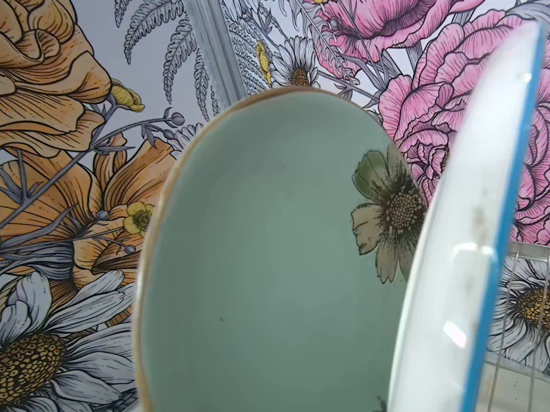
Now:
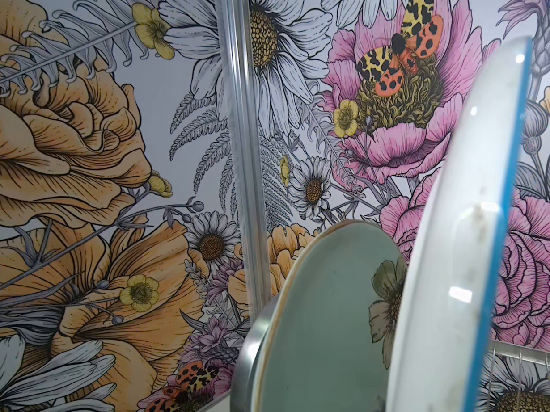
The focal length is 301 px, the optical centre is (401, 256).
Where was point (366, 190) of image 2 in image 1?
[359, 74]
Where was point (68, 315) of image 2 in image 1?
[79, 249]
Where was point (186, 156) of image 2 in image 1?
[145, 56]
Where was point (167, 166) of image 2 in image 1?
[127, 72]
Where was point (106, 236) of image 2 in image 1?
[86, 163]
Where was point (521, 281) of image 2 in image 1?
[549, 167]
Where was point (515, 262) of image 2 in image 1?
[543, 144]
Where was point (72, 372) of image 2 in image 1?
[103, 300]
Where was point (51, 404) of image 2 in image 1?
[94, 330]
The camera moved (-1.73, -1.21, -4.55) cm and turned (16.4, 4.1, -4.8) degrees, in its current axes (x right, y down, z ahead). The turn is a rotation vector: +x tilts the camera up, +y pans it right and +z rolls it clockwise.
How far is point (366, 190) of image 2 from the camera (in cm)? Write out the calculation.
In image 1: (359, 74)
Lens distortion: small, but non-square pixels can throw off triangulation
Depth by eye ≈ 55.7 cm
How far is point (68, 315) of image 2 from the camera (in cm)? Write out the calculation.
In image 1: (79, 249)
Lens distortion: small
Without the rotation = (79, 249) rotated by (-16.4, -4.1, 4.8) degrees = (19, 309)
Shift in x = 19 - 68 = -49 px
Pixels from centre = 19 - 401 = -382 px
Depth = (focal length × move right - pixels from centre × move ahead) / shift = (301 × (-1.73) - (-382) × (-4.55)) / (-49) = (-520.73 - 1738.1) / (-49) = -2258.83 / (-49) = 46.1 cm
